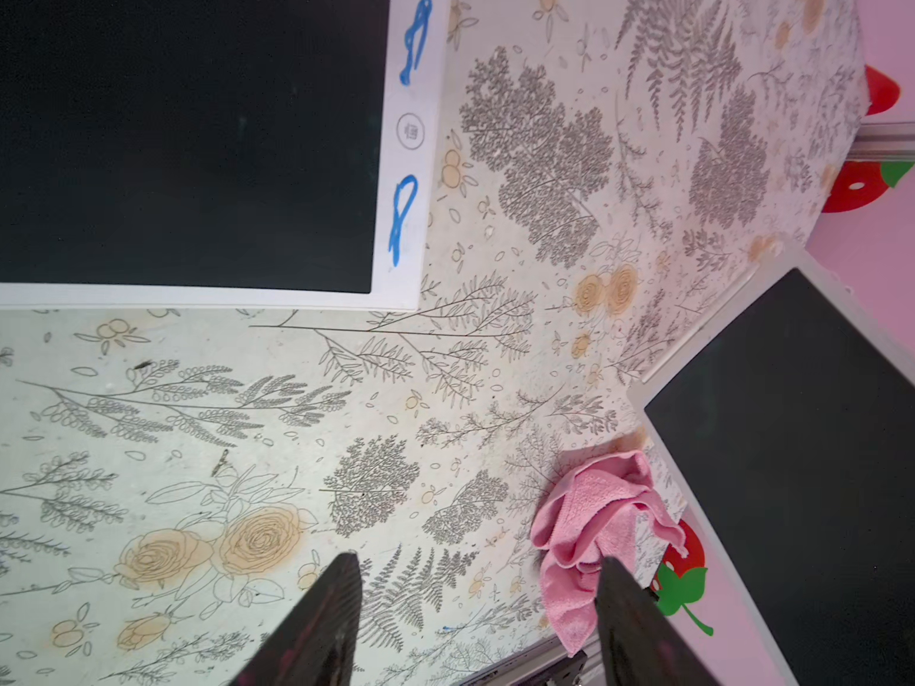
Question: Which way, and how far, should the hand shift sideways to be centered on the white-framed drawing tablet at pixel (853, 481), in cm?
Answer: For the fingers to line up with the white-framed drawing tablet at pixel (853, 481), the hand should shift 19.9 centimetres to the right.

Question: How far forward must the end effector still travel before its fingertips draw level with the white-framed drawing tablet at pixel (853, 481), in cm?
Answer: Looking down the gripper's axis, the fingertips are behind the white-framed drawing tablet at pixel (853, 481) by 9.8 centimetres.

